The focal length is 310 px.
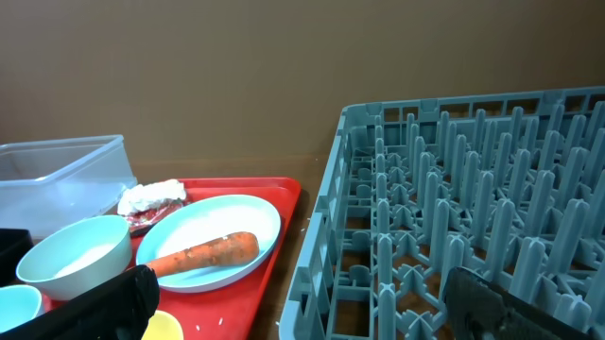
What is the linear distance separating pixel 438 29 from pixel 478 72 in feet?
0.33

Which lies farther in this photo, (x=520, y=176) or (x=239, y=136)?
(x=239, y=136)

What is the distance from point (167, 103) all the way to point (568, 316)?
0.68 meters

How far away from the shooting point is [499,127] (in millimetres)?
493

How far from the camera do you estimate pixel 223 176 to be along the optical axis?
602mm

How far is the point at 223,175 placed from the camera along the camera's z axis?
60.6cm

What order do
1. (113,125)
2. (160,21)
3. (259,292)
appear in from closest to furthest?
(259,292) < (160,21) < (113,125)

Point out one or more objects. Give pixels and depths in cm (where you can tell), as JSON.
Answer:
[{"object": "rack", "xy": [473, 217]}, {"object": "plate", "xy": [213, 227], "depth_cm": 43.9}, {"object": "carrot", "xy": [204, 255], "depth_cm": 33.6}]

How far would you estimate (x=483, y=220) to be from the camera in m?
0.33

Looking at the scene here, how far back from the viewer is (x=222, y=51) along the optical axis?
0.58 m

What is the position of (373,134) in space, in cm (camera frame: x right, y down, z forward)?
(13.7, -6.4, 56.8)

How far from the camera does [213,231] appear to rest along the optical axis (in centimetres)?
42.7

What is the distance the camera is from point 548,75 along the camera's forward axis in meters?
0.50

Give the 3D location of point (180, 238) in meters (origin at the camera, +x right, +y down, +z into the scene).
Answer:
(-0.165, 0.096, 0.422)

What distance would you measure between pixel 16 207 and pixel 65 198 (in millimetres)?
67

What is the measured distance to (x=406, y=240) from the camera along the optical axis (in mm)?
329

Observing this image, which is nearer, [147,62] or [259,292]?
[259,292]

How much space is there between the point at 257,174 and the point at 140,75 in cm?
32.7
